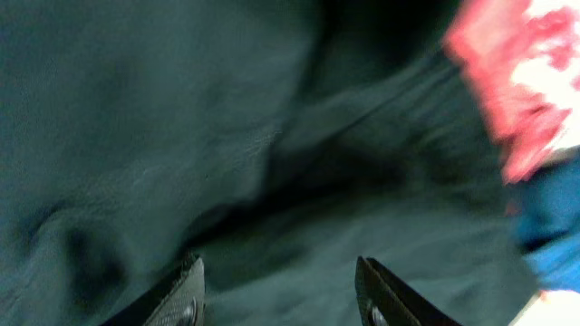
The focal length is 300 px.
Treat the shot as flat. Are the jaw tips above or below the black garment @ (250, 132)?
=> Below
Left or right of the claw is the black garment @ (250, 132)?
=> left
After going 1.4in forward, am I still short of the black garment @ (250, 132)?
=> Yep
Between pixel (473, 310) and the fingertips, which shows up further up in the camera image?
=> The fingertips
